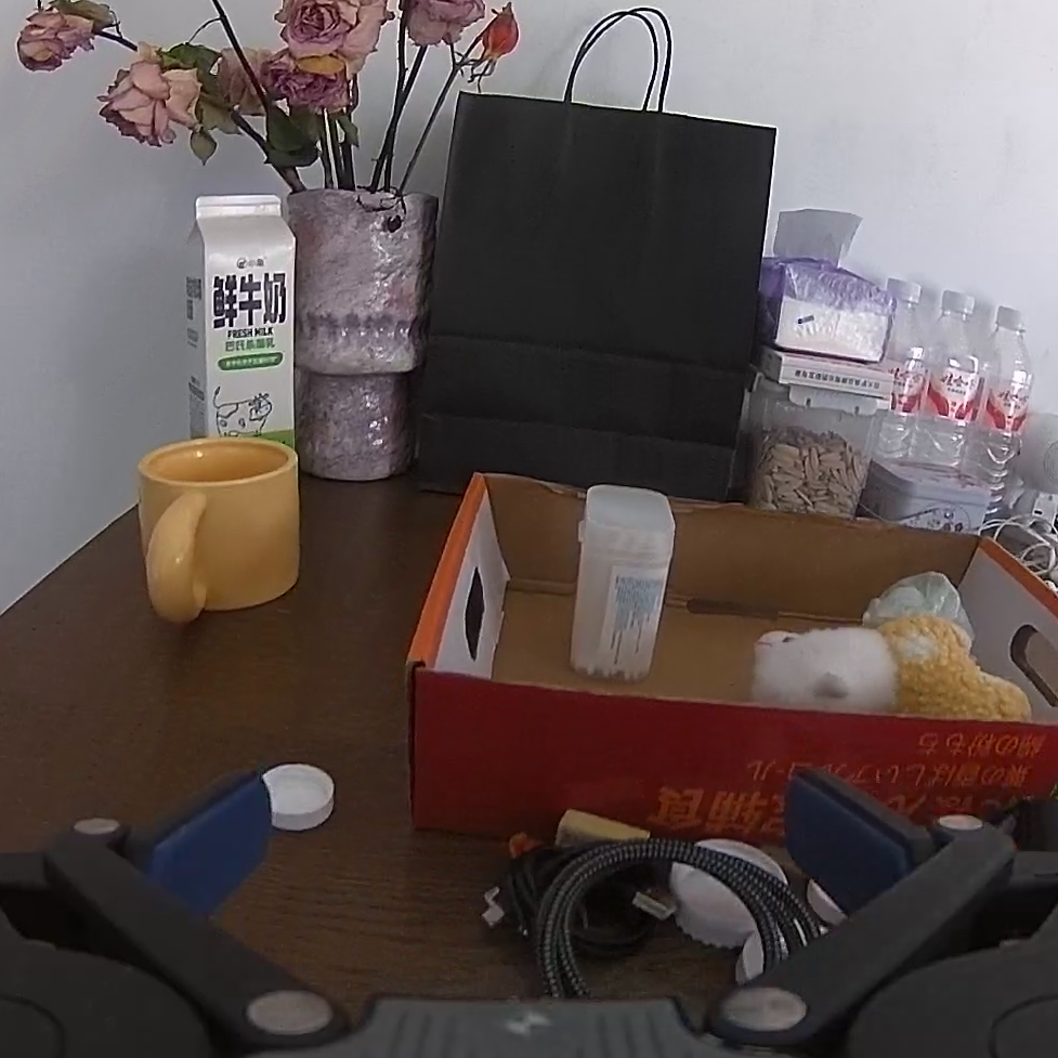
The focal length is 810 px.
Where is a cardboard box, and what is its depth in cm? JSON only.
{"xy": [513, 742], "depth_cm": 27.0}
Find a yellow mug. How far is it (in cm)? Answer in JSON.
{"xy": [219, 503], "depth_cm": 40.9}
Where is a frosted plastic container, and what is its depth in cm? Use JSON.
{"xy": [628, 526], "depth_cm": 38.1}
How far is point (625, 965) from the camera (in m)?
0.242
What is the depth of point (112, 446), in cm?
77.1
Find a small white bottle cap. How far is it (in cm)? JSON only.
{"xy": [303, 795], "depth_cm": 29.2}
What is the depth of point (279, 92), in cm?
47.1
